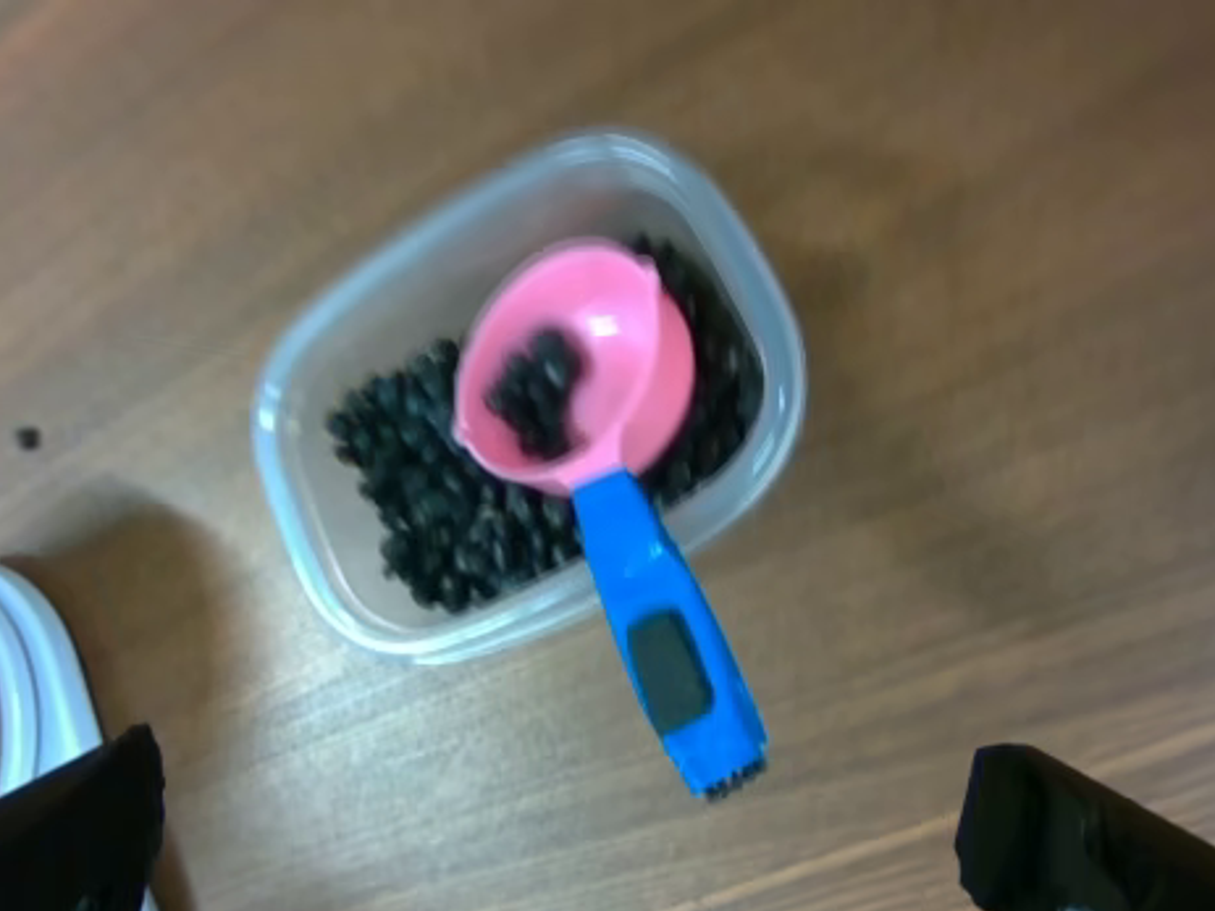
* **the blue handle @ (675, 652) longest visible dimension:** 0.081 meters
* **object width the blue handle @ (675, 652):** 0.023 meters
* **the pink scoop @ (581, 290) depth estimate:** 0.267 meters
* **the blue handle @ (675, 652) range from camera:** 0.194 meters
